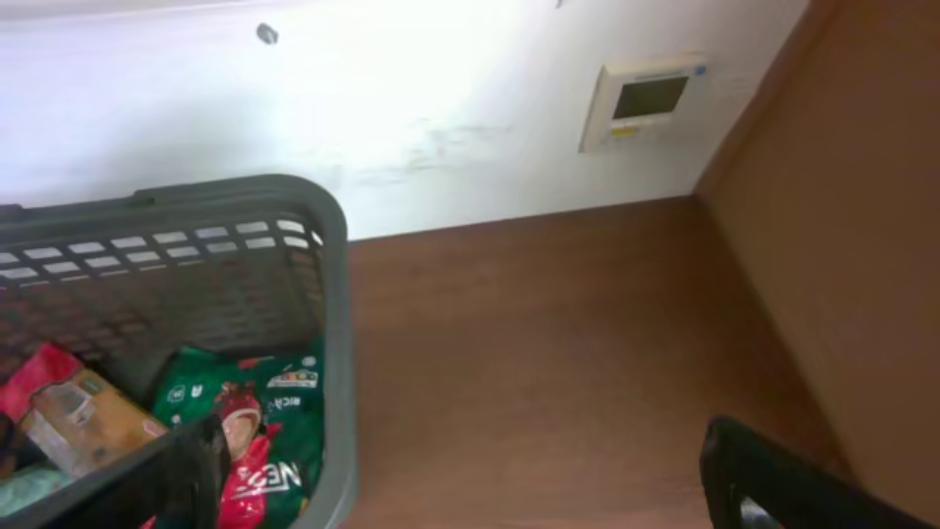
**State the lateral offset of the green packet seen at [278, 404] with respect to the gripper tips. In centimetres, please.**
18.5 to the left

**Do you need to move left to be aligned with the container seen at [191, 265]?**
yes

**Please tell me the depth of the green packet seen at [278, 404] as seen from the camera. In centimetres, please.**
46.3

